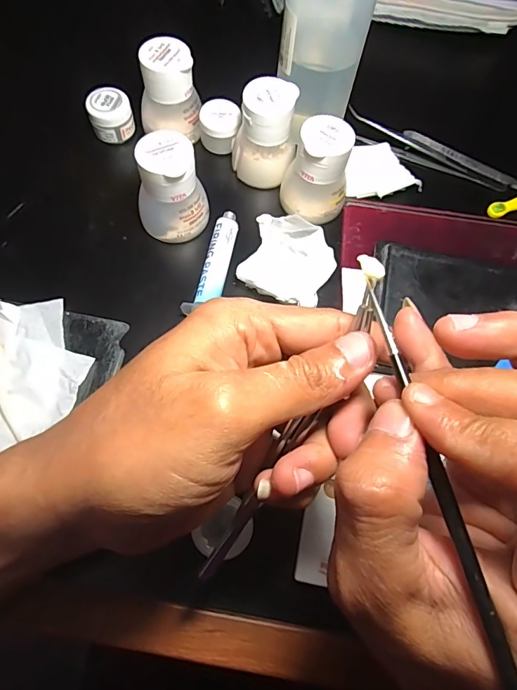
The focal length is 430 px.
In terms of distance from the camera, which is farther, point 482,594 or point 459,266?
point 459,266

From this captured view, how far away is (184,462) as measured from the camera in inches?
4.91

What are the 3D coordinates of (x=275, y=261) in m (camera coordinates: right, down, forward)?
(0.012, -0.058, 0.298)

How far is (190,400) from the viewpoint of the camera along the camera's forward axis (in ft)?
0.423

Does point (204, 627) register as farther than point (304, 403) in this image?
Yes

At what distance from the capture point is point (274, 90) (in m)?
0.296

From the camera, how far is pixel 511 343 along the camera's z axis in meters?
0.128

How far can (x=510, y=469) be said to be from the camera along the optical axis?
100mm

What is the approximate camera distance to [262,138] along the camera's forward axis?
1.006 feet

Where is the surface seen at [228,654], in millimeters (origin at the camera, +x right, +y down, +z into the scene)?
(-16, 161, 223)

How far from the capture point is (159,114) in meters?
0.334

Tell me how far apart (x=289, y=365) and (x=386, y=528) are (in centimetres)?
5.8

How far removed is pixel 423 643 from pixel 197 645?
5.86 inches

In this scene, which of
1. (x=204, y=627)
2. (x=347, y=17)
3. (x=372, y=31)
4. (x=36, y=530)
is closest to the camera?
(x=36, y=530)

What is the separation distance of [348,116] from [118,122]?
7.36 inches

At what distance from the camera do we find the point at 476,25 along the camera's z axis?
412mm

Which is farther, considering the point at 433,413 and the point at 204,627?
the point at 204,627

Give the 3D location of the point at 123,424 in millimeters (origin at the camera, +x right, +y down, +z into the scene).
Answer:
(-41, 24, 132)

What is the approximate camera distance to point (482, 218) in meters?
0.341

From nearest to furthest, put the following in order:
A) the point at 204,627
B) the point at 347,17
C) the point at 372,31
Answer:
the point at 204,627 < the point at 347,17 < the point at 372,31

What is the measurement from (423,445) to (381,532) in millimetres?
26

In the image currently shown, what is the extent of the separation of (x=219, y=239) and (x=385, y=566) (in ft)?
0.785

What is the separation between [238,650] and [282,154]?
12.60 inches
